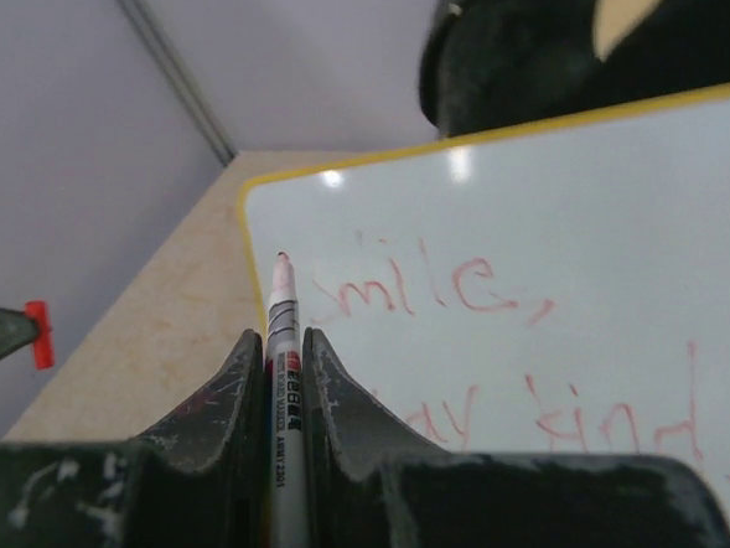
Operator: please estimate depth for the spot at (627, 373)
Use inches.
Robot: ~13.7in
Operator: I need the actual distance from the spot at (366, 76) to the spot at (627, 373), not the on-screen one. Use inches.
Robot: ~21.5in
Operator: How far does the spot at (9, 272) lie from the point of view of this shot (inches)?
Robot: ~27.9in
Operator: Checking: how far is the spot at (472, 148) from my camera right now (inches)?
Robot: ~13.7in
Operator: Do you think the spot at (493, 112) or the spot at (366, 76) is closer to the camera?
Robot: the spot at (493, 112)
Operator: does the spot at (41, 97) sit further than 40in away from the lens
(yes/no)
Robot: no
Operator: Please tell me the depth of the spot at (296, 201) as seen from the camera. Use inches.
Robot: ~16.0in
